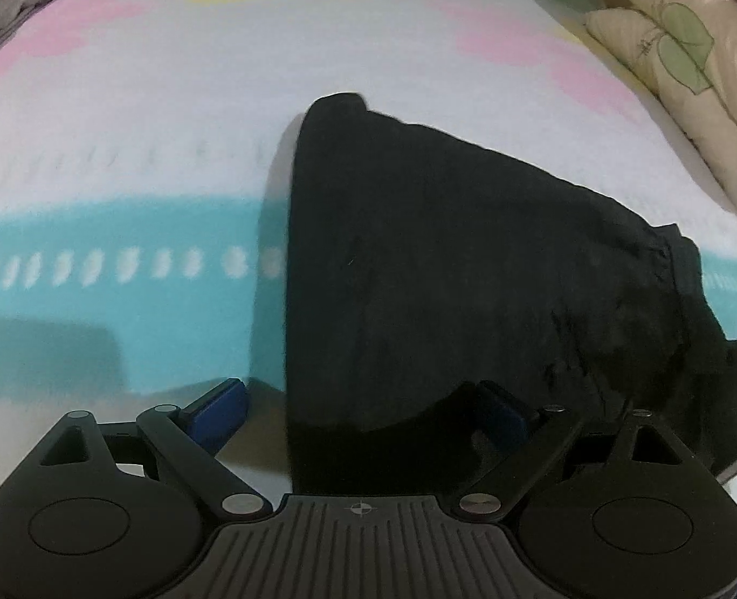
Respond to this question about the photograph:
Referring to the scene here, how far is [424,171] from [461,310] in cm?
6.9

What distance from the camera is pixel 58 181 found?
0.565 ft

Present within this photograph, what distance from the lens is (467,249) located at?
0.172 metres

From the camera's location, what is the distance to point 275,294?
17.3 cm

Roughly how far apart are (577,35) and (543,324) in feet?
2.180

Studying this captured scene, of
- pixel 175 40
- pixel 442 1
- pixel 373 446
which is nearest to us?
pixel 373 446

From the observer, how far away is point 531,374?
15.9 cm

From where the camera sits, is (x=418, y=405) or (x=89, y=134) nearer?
(x=418, y=405)

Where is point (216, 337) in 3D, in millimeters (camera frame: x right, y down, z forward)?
(-62, 16, 158)

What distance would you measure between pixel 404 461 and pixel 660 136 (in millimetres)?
537

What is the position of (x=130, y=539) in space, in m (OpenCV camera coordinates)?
(-0.037, 0.038, 0.047)

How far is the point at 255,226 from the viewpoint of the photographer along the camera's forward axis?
7.38 inches

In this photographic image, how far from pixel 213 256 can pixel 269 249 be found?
2.6 centimetres

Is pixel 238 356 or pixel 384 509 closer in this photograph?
pixel 384 509

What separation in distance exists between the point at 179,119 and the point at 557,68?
1.422 feet

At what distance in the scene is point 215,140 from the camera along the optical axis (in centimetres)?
21.1

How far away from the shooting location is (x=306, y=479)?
0.122 m

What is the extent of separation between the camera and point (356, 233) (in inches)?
6.31

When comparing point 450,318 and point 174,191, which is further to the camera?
point 174,191

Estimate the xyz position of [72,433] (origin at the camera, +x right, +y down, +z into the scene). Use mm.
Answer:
(-70, 33, 73)

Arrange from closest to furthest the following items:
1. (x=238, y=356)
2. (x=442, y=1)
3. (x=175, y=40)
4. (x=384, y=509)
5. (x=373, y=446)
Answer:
(x=384, y=509) → (x=373, y=446) → (x=238, y=356) → (x=175, y=40) → (x=442, y=1)

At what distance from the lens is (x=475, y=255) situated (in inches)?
6.78

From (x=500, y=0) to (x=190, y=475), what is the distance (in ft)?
2.397
